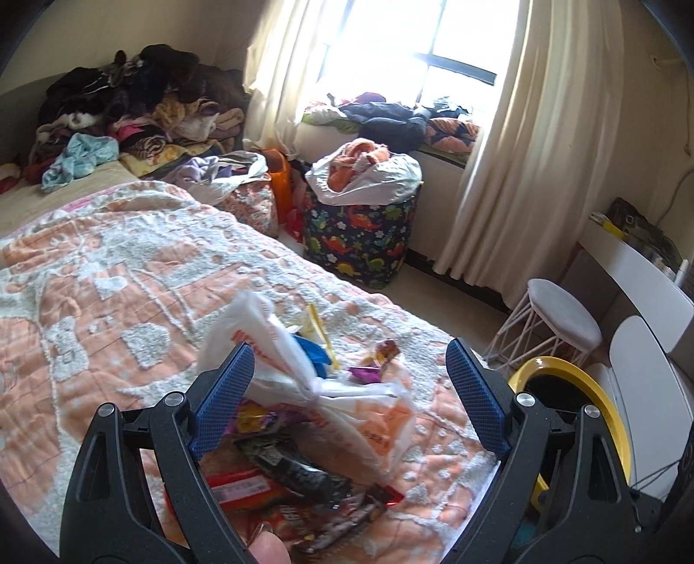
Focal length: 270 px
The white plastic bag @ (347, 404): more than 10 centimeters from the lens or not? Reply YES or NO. YES
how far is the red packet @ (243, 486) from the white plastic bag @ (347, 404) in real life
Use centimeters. About 9.2 centimeters.
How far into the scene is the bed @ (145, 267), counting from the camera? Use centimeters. Looks like 28.9 centimeters.
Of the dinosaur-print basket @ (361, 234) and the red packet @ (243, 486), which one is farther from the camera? the dinosaur-print basket
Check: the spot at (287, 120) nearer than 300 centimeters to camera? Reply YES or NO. YES
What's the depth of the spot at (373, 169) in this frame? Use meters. About 0.993 meters from the camera.
